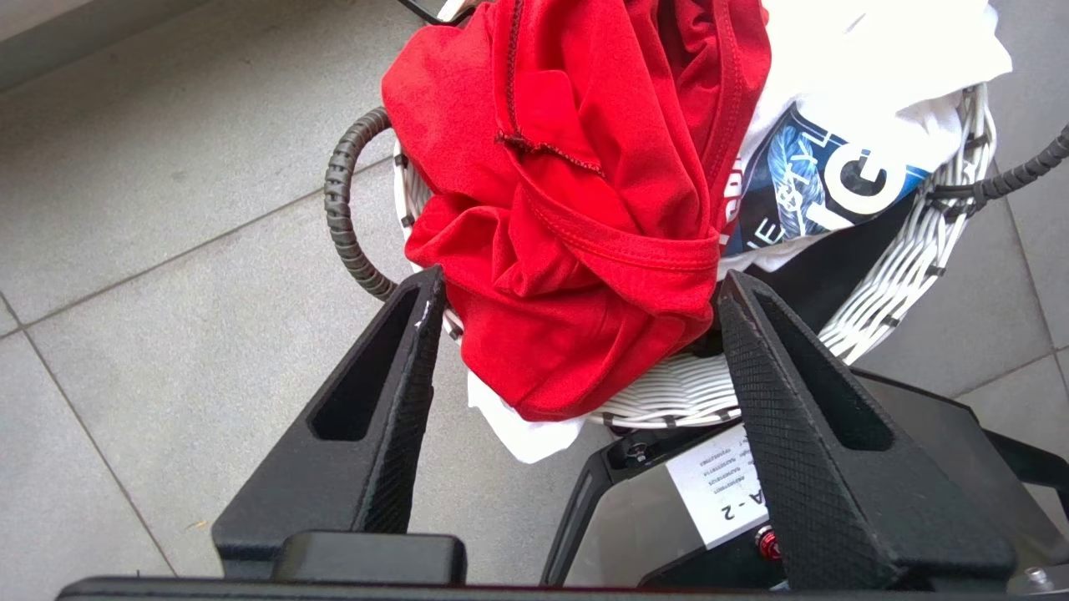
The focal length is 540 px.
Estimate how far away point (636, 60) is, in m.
0.26
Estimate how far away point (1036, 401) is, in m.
0.74
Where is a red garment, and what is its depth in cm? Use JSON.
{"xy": [569, 107], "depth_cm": 27.6}
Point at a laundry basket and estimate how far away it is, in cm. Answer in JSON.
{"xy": [681, 397], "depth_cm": 38.3}
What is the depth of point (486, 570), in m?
0.77
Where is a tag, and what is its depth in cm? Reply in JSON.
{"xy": [714, 472], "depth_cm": 50.1}
